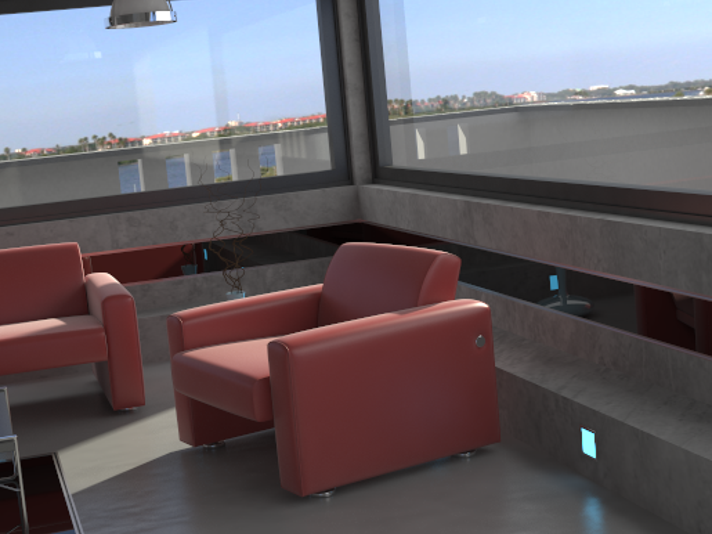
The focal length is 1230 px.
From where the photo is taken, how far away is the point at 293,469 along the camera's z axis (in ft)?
16.1

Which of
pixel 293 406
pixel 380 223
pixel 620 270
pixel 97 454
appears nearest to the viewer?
pixel 293 406

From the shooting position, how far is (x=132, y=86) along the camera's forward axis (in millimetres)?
8140

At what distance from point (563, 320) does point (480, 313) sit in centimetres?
72

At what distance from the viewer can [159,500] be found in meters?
5.12

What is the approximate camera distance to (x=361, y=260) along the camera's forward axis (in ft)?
19.1

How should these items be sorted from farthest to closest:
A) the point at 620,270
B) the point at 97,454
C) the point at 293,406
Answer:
the point at 97,454 → the point at 620,270 → the point at 293,406

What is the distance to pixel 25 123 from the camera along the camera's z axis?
7940mm

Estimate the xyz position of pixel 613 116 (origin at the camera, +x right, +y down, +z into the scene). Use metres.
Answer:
(1.14, -0.67, 5.60)

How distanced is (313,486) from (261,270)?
3627 millimetres

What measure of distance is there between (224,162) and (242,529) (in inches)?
162

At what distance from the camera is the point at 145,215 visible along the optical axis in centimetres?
811

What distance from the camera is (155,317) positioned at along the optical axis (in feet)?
25.9

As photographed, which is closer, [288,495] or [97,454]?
[288,495]

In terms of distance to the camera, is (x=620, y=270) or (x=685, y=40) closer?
(x=685, y=40)

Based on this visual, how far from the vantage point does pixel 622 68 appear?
546cm

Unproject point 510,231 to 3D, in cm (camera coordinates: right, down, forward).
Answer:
(78, -18, 631)

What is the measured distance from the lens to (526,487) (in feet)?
16.3

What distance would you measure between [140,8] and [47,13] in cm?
190

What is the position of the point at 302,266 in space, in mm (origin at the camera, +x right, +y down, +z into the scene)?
(-376, -5, 8500)

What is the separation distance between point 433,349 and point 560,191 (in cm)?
129

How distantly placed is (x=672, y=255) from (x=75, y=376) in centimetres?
412

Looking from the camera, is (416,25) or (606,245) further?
(416,25)
